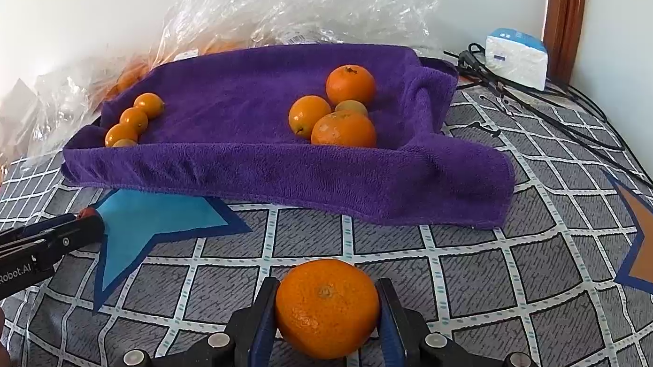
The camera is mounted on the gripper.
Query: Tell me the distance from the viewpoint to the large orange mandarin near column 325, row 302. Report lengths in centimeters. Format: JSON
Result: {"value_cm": 9.5}
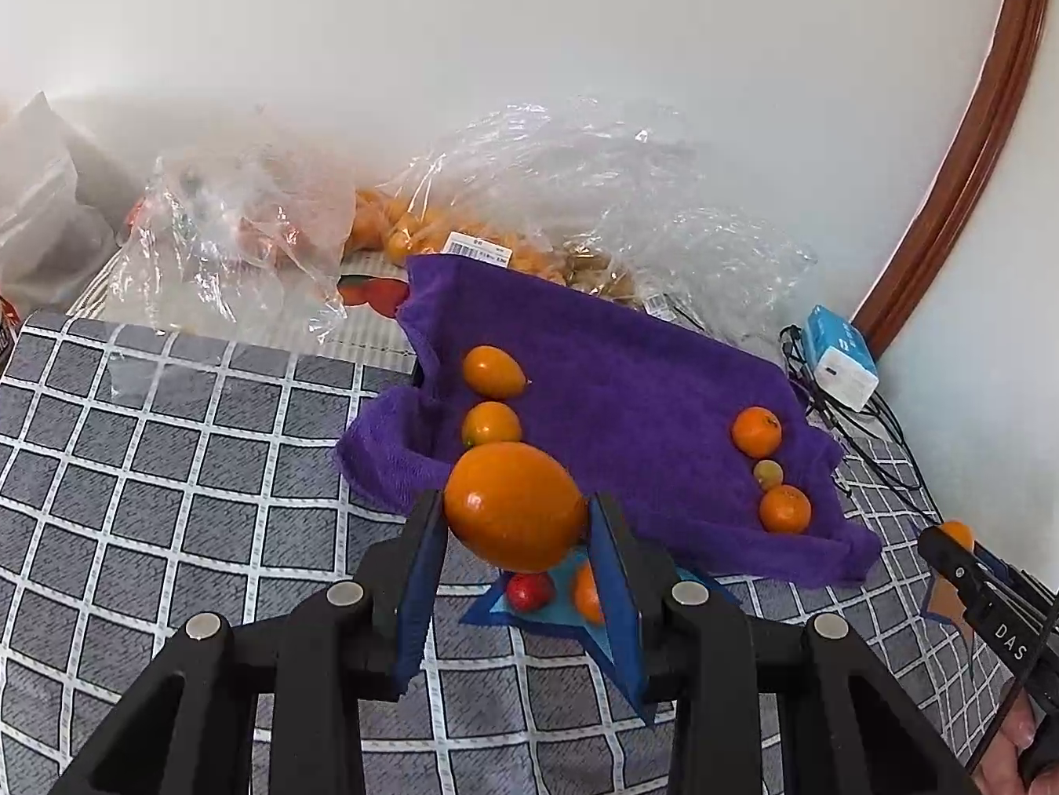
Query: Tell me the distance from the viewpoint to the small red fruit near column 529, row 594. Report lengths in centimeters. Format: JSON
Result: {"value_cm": 21.3}
